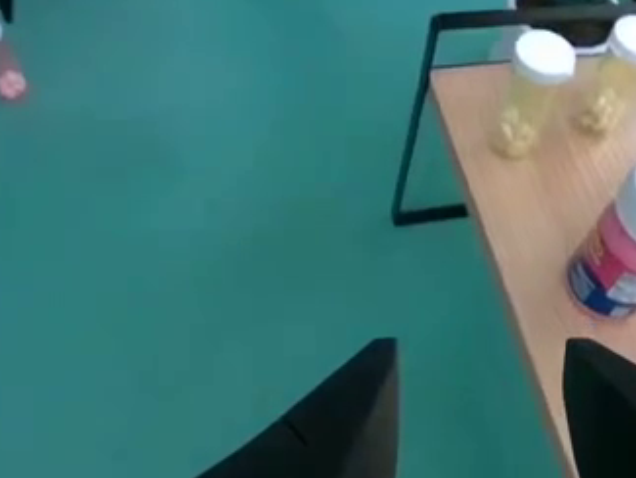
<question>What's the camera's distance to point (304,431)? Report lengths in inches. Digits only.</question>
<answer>2.9</answer>
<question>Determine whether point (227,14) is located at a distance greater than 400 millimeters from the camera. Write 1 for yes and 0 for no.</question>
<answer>1</answer>
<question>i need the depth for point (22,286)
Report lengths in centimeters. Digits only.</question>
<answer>43.3</answer>
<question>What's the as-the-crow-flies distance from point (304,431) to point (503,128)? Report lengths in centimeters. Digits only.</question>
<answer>25.4</answer>
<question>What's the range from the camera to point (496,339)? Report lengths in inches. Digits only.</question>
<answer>16.2</answer>
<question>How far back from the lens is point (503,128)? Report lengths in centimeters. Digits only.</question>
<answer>29.8</answer>
